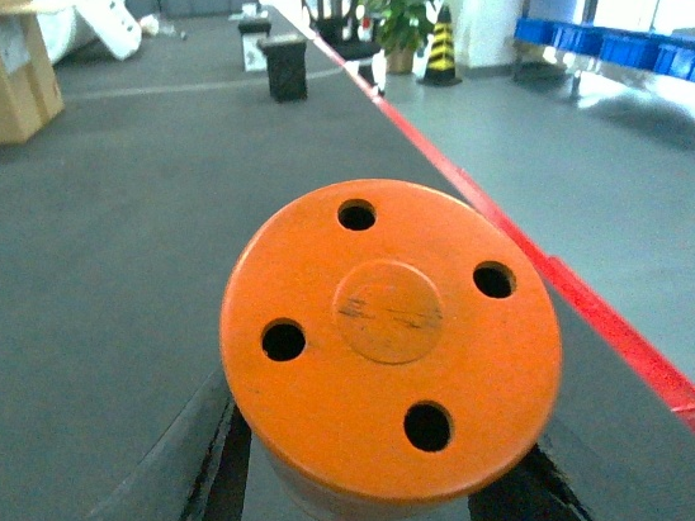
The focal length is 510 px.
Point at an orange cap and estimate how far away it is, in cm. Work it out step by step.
Pixel: (391, 339)
Opposite edges: (313, 191), (465, 494)
Size in pixels = sqrt((465 - 313)^2 + (494 - 191)^2) = 339 px
Physical size: about 4.3 cm
Depth = focal length * physical size / size in pixels = 510 * 4.3 / 339 = 6.5 cm
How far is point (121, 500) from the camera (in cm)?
6.4
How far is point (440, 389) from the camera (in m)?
0.063
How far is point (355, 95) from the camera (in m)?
1.211
